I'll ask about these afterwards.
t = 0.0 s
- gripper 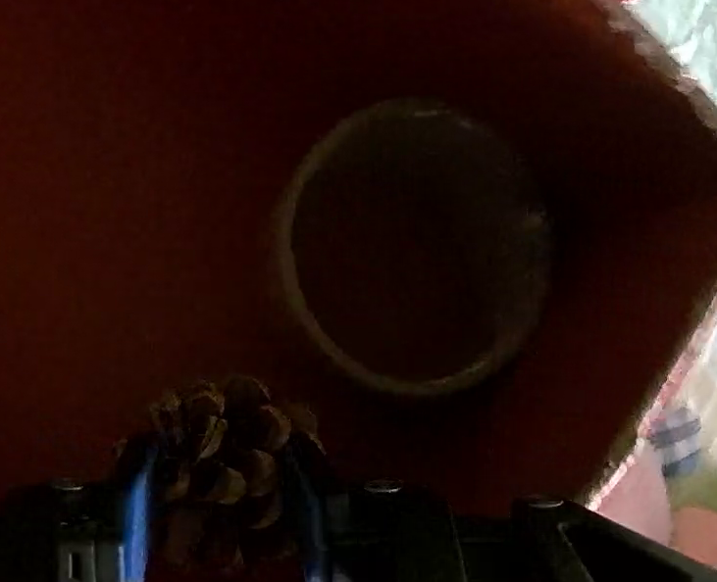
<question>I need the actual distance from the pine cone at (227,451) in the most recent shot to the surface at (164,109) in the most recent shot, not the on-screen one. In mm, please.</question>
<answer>~149 mm</answer>
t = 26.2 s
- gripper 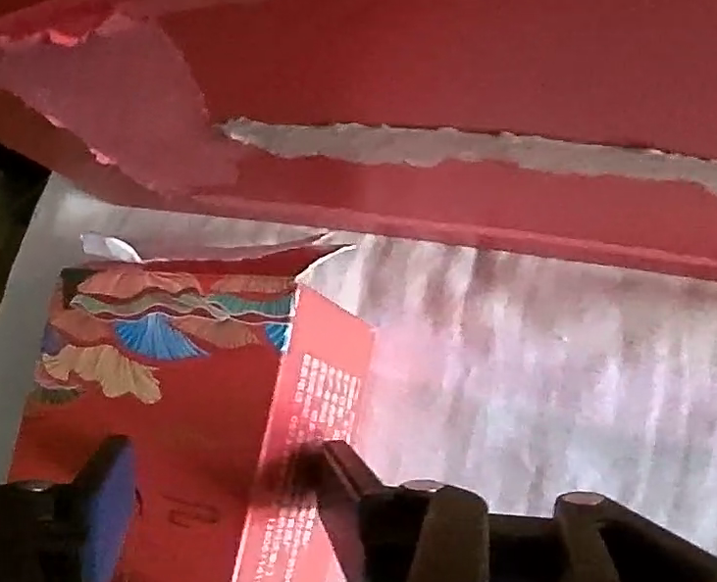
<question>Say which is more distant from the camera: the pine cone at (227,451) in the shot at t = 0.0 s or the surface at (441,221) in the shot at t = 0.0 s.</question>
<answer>Probably the surface at (441,221) in the shot at t = 0.0 s.</answer>
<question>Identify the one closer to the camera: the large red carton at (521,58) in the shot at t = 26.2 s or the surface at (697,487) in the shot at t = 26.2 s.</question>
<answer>The large red carton at (521,58) in the shot at t = 26.2 s is closer to the camera.</answer>
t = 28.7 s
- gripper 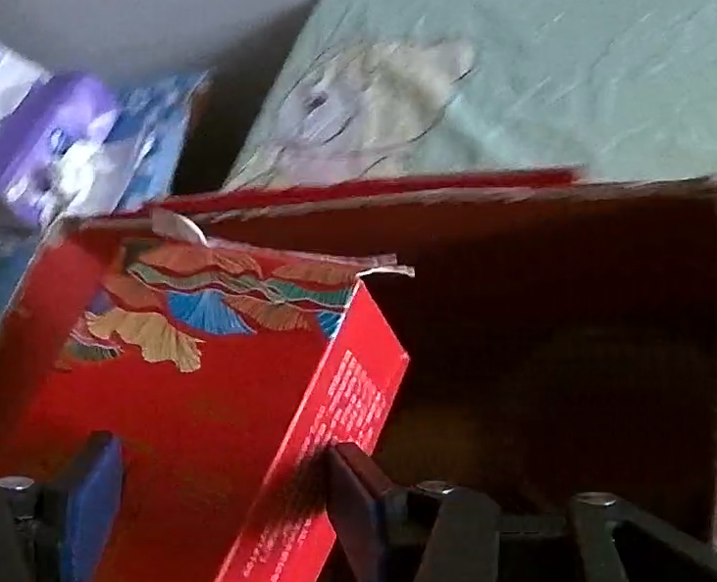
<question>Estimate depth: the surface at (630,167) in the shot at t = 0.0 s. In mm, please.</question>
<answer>Close to 169 mm.</answer>
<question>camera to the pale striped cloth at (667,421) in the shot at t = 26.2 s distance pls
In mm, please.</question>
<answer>The pale striped cloth at (667,421) in the shot at t = 26.2 s sits about 156 mm away.</answer>
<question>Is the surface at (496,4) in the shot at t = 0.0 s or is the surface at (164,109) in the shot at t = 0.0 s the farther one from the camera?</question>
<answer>That would be the surface at (164,109) in the shot at t = 0.0 s.</answer>
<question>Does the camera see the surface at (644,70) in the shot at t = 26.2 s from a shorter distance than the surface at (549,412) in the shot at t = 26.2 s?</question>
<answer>Yes.</answer>
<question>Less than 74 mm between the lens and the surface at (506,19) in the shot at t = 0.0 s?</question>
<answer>No.</answer>
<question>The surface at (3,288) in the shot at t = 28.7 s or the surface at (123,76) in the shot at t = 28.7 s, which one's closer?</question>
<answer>The surface at (3,288) in the shot at t = 28.7 s sits closer.</answer>
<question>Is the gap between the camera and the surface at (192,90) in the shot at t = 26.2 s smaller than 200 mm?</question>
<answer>Yes.</answer>
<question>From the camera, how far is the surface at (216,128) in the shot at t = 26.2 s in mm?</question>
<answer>Roughly 153 mm from the viewpoint.</answer>
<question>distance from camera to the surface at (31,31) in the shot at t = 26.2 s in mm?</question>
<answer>Somewhere near 111 mm.</answer>
